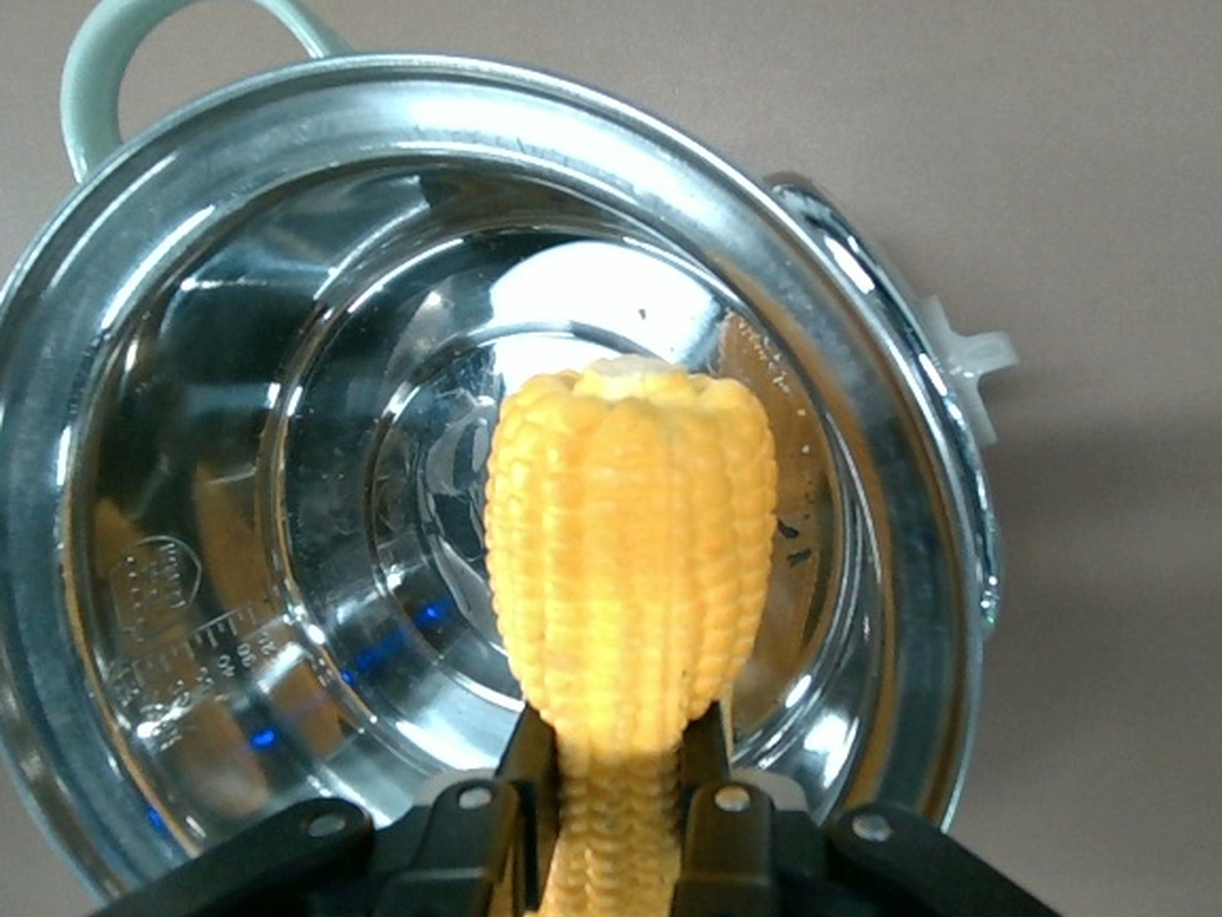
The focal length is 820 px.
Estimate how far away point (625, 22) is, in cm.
27.9
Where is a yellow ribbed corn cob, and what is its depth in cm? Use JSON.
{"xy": [632, 469], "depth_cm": 12.2}
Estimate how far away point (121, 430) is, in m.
0.192
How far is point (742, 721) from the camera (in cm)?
21.5
